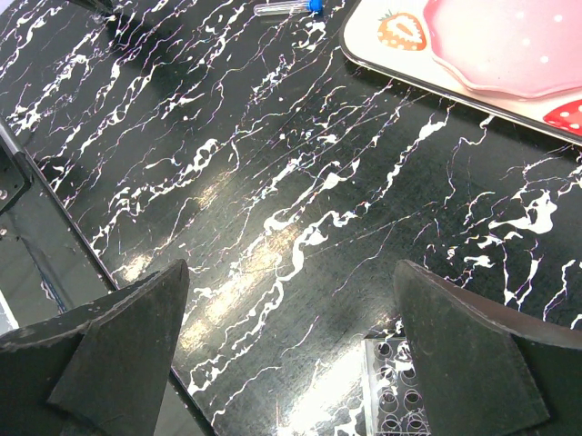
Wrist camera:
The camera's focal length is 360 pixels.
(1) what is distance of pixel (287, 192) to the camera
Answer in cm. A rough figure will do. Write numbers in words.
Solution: Thirty-eight centimetres.
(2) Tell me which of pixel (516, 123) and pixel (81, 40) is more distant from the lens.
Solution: Pixel (81, 40).
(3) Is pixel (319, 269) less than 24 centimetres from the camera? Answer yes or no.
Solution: No.
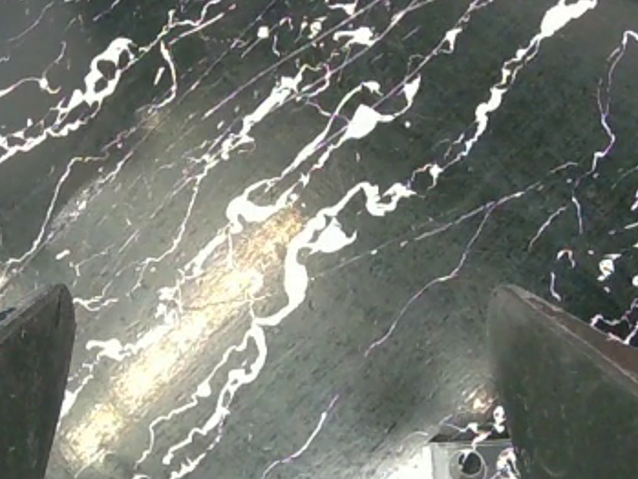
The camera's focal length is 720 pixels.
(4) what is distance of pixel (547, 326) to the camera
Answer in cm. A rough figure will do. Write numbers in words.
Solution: Twelve centimetres.
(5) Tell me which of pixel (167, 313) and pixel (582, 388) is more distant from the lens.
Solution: Pixel (167, 313).
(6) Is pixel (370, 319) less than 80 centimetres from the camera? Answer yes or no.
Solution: Yes.
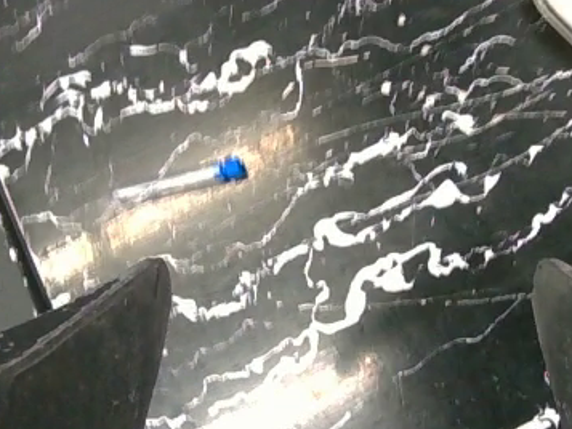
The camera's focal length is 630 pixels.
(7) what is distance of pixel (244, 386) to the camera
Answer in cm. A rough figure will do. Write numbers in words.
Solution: Thirty-nine centimetres.
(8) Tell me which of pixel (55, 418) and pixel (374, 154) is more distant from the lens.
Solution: Pixel (374, 154).
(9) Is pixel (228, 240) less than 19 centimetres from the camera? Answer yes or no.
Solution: No.
